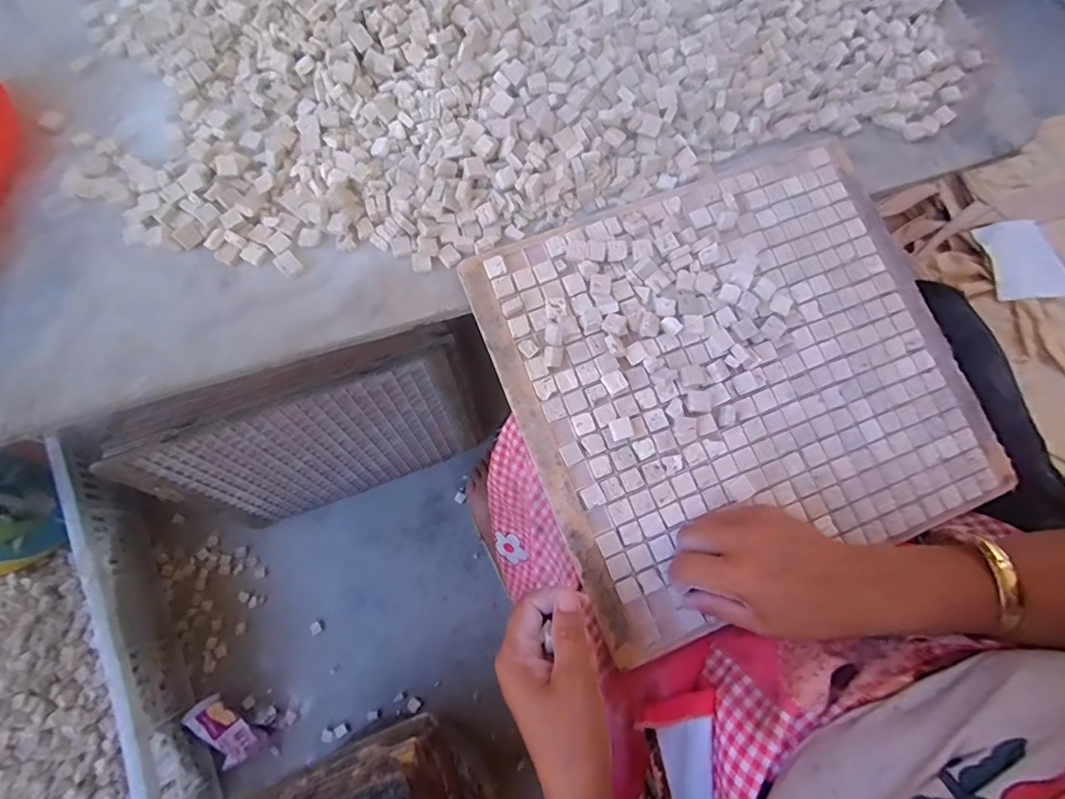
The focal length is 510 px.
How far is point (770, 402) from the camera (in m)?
0.389
